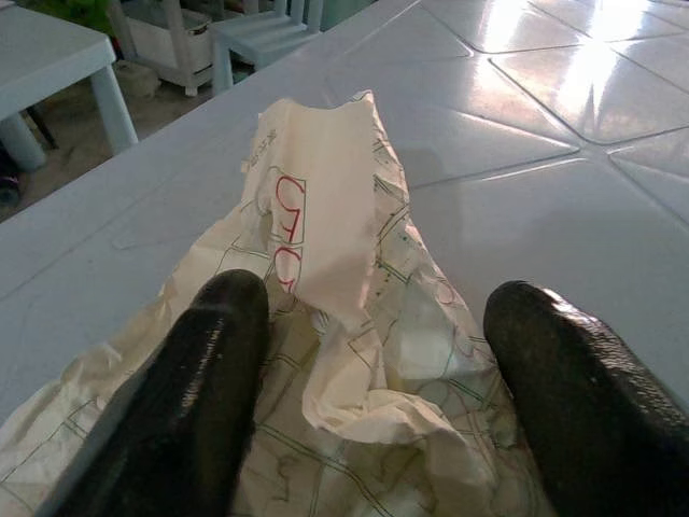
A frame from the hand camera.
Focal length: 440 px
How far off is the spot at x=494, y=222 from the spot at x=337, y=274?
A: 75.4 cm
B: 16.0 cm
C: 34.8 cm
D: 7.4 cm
D
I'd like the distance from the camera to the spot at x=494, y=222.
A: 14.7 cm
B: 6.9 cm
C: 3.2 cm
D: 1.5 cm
A
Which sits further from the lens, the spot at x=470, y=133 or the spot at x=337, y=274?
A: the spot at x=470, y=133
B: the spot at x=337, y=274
A
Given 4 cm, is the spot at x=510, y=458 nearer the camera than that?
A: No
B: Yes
A
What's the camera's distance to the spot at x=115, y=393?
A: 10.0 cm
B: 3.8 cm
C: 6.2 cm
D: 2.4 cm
C
